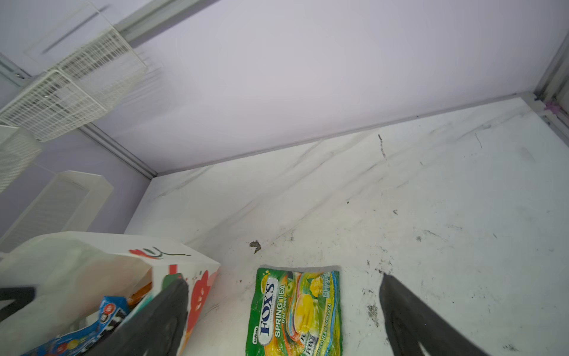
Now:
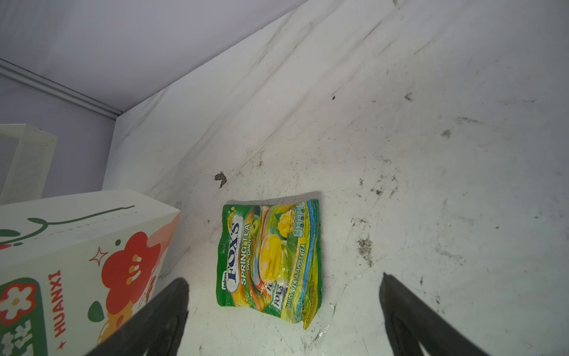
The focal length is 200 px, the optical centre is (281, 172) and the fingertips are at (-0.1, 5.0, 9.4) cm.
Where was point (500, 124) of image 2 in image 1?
[447, 238]
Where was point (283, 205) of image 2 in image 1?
[312, 273]
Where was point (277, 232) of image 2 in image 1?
[309, 293]
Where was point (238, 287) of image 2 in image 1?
[272, 340]
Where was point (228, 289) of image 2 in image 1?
[261, 342]
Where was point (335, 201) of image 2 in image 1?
[350, 275]
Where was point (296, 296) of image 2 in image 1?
[324, 345]
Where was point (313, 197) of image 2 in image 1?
[335, 269]
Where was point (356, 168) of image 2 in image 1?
[364, 252]
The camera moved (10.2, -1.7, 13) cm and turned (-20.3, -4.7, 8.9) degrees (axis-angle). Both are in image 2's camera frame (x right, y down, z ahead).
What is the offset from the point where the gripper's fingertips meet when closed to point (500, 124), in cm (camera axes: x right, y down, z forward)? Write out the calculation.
Match in image 1: (447, 238)
Lens distortion: small, but non-square pixels can throw off triangulation
Depth ≈ 18.7 cm
Right of the camera ≈ 20.6 cm
Down from the camera ≈ -4.2 cm
From the fingertips = (right, down, depth) − fingertips = (20.6, -4.2, 18.7) − (-0.1, 5.0, 9.4) = (20.7, -9.2, 9.3) cm
Would closing now pinch that exact spot? no
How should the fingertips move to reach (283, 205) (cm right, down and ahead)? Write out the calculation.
Match in image 1: (312, 273)
Lens distortion: small
With the camera's turn undone = (312, 273) rotated by (20.3, 4.7, -8.9) degrees = (334, 189)
Disparity in x = 334 − 283 = 51 px
Pixels from centre = 334 − 281 = 53 px
Depth = (focal length × move right − pixels from centre × move ahead) / disparity = (200 × 10.2 − 53 × 13) / 51 = (2040 − 689) / 51 = 1351 / 51 = 26.5 cm
Right of the camera ≈ 0.3 cm
Down from the camera ≈ 4.2 cm
From the fingertips = (right, down, depth) − fingertips = (0.3, 4.2, 26.5) − (-0.1, 5.0, 9.4) = (0.4, -0.8, 17.1) cm
Would closing now pinch that exact spot? no
